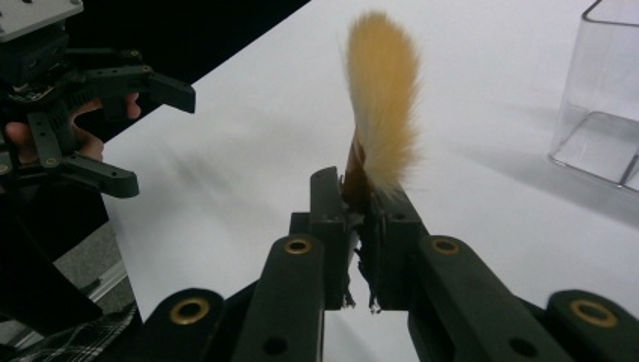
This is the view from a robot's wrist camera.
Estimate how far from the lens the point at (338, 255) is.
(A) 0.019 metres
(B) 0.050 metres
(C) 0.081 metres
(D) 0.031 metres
C
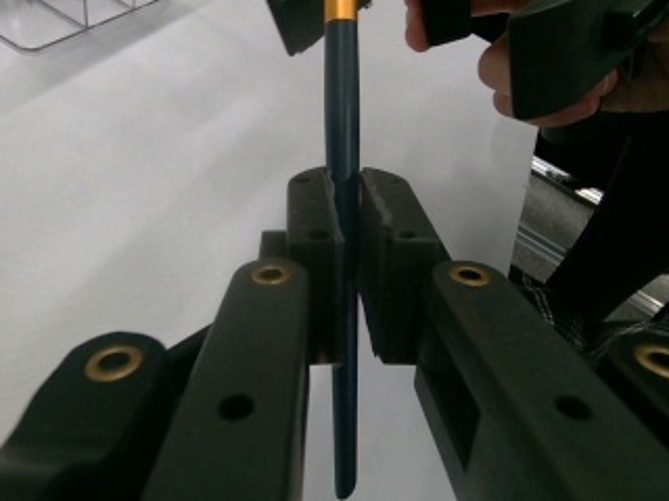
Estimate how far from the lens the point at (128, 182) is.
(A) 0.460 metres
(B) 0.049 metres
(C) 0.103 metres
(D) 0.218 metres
D
